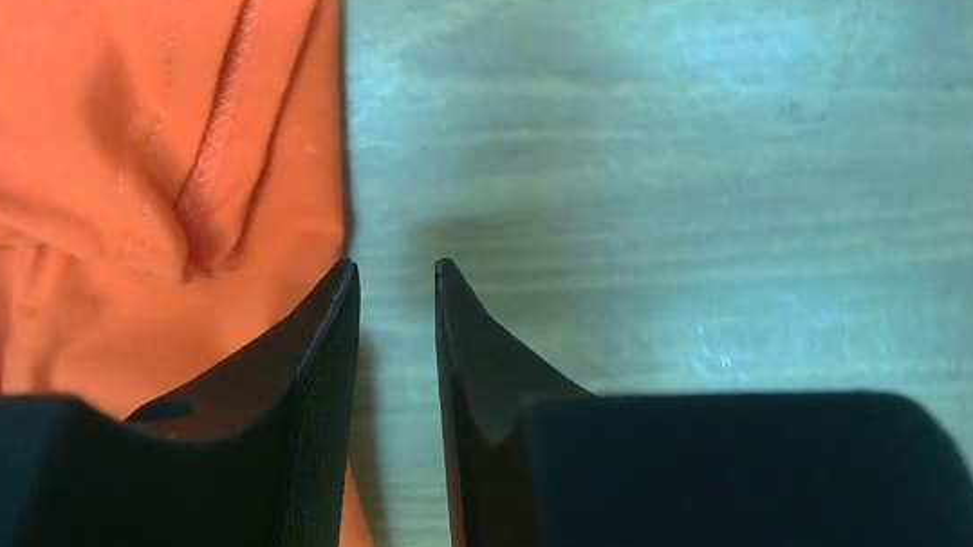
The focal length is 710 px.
Horizontal alignment with the orange cloth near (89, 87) requires moving which way, left or right? Measured against the claw, the orange cloth lies left.
Checking: how far is the orange cloth from my camera right now? The scene depth at the orange cloth is 17.4 centimetres.
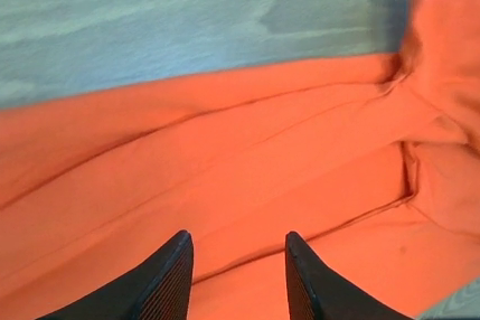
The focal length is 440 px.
Horizontal alignment with the orange cloth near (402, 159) requires moving which way, left or right? Measured against the claw, the orange cloth lies right.
Checking: how far is the orange cloth from my camera right now? The scene depth at the orange cloth is 35.9 centimetres.
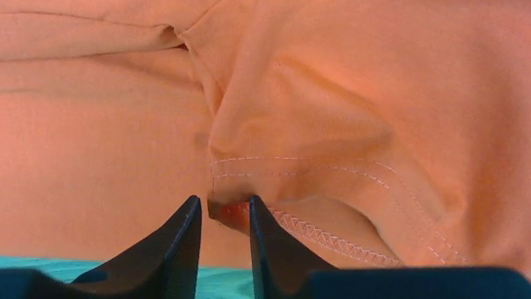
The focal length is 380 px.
Horizontal alignment with the orange cloth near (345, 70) requires moving which way, left or right? Measured against the claw, the orange cloth lies right.
Checking: how far is the orange cloth from my camera right now? The scene depth at the orange cloth is 14.5 centimetres.
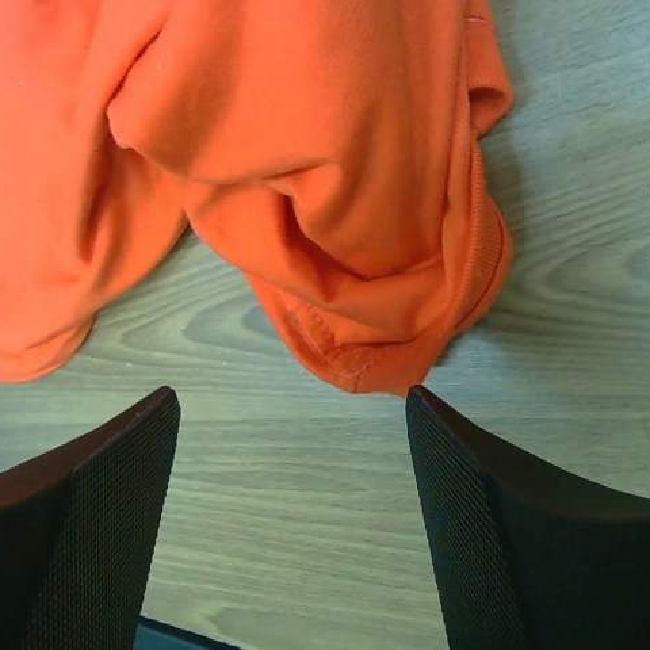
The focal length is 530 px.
Checking: how far is the orange cloth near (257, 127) from my camera right now? The scene depth at the orange cloth is 12.7 centimetres.
